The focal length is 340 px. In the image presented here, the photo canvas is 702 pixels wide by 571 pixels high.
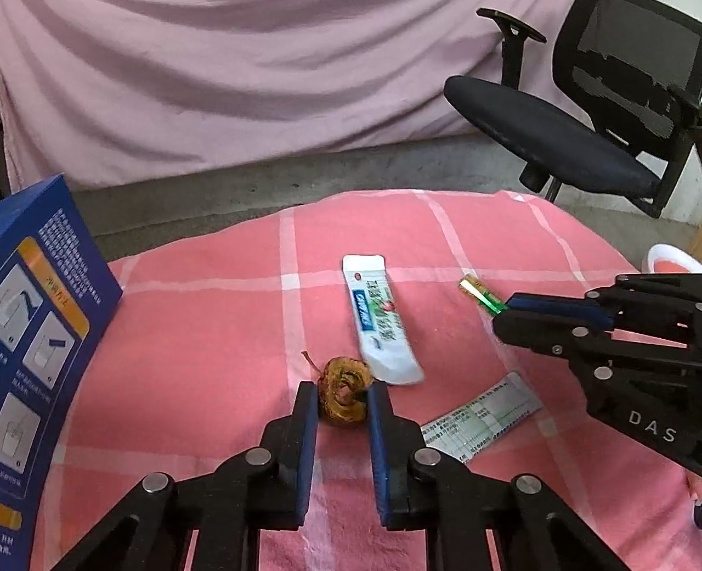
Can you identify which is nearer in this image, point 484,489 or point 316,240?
point 484,489

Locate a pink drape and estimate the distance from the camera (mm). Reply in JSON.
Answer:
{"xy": [255, 46], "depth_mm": 643}

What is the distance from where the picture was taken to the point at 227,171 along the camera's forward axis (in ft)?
3.099

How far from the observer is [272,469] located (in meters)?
0.071

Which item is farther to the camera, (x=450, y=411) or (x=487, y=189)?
(x=487, y=189)

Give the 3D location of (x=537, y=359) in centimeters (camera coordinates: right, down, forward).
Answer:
(9.8, 3.7, 15.4)

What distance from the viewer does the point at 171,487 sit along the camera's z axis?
5.8 cm

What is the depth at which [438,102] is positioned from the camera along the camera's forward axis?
2.769 feet

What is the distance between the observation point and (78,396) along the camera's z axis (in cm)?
10.6

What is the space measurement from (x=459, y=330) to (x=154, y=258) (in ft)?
0.597

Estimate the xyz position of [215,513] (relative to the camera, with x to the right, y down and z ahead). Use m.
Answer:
(-0.027, 0.045, 0.052)

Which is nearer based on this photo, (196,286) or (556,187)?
(196,286)

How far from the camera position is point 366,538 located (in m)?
0.087

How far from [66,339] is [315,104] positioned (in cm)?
84.1

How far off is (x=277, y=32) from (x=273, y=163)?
421 mm

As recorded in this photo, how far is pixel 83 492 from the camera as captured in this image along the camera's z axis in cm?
7.8

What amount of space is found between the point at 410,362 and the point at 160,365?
111 mm

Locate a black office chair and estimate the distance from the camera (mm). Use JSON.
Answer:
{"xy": [561, 138], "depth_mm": 453}

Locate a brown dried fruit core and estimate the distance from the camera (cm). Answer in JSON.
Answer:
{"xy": [344, 396], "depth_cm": 12.0}

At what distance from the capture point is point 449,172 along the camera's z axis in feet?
3.662
